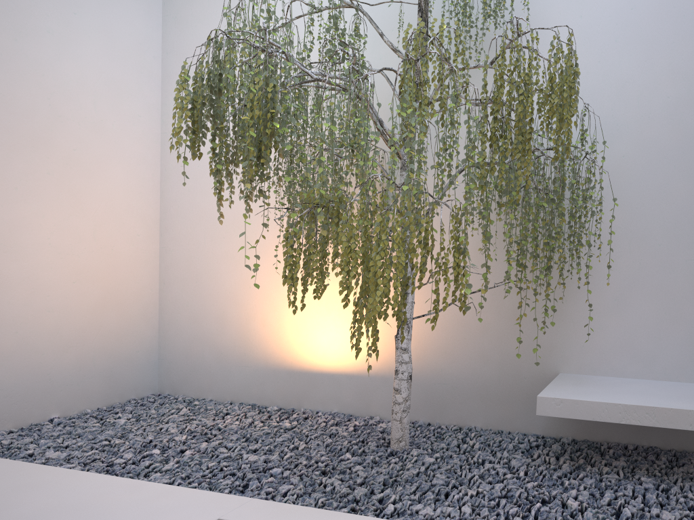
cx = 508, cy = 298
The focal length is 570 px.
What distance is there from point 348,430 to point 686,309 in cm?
224

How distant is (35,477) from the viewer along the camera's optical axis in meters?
2.69

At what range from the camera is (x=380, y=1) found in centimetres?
385

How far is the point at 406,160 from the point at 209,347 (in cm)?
234

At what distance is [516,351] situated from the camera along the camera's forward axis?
3712 millimetres

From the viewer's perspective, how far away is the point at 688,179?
3.38m

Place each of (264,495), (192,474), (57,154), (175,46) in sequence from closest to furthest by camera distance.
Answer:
(264,495), (192,474), (57,154), (175,46)

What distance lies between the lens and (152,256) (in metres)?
4.39

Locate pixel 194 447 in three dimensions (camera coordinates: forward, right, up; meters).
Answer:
(3.26, -1.78, -0.86)

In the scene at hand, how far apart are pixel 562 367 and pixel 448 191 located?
1394mm

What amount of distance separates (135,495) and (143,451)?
795 millimetres

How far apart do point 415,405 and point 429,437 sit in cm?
40

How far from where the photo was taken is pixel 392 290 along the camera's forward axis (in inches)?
155

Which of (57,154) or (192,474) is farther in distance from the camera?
(57,154)

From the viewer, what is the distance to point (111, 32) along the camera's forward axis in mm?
3959

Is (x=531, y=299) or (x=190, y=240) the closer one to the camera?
(x=531, y=299)

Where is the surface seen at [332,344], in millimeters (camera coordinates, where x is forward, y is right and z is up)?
(4072, -1244, -327)

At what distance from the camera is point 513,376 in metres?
3.72

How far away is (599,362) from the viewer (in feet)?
11.7

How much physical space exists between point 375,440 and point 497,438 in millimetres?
745

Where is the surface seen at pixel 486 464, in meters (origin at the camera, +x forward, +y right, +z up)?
(3.09, -0.10, -0.90)

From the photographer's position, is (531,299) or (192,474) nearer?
(192,474)

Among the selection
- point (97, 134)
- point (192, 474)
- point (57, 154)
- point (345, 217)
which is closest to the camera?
point (345, 217)
